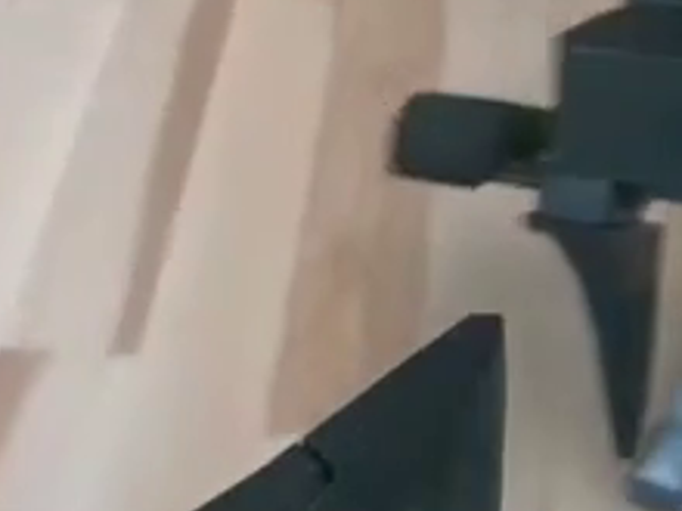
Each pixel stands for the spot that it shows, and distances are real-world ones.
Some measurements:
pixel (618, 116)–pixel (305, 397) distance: 0.15 metres
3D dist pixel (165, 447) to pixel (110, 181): 0.11 metres
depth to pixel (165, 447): 0.33 metres
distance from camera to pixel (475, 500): 0.09 metres
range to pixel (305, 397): 0.34 metres
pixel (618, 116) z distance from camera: 0.22 metres
